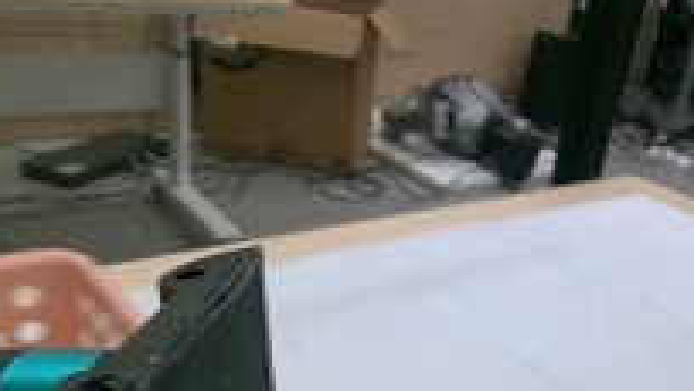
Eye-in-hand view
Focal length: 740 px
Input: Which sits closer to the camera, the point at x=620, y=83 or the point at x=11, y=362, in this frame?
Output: The point at x=11, y=362
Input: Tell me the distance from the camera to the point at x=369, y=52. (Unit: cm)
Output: 246 cm
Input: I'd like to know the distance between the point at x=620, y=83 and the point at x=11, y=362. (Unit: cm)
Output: 157 cm
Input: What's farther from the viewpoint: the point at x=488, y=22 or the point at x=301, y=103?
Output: The point at x=488, y=22
